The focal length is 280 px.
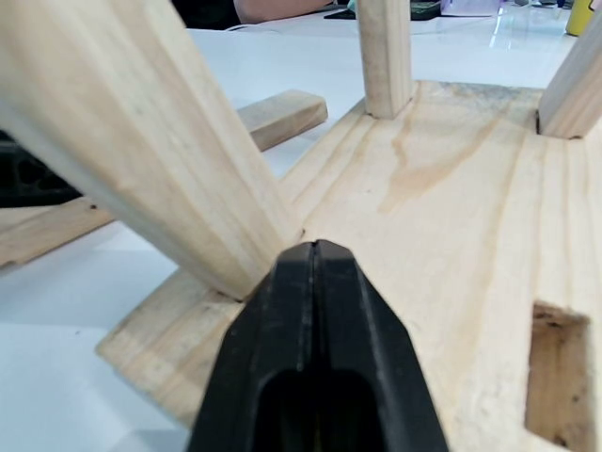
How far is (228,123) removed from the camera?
7.8cm

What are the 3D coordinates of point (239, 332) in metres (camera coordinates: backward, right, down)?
(-0.063, -0.014, 0.020)

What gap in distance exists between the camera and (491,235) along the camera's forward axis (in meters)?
0.10

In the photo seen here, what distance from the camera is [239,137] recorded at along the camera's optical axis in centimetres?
8.1

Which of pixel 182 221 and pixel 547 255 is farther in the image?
pixel 547 255

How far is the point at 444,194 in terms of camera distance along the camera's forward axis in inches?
4.71

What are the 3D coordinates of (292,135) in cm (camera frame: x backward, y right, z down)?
(-23.1, -1.1, -8.5)

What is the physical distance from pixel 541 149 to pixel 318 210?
0.11 m

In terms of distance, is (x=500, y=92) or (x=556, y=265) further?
(x=500, y=92)

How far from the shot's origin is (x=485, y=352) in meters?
0.08

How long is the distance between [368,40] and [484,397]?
16.7cm

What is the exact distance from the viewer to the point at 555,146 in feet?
0.45

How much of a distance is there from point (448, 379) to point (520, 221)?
68 mm

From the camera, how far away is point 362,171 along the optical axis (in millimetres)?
139

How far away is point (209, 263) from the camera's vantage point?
8.1cm

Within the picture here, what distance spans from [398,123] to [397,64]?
3.2cm

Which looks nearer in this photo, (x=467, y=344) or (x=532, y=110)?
(x=467, y=344)
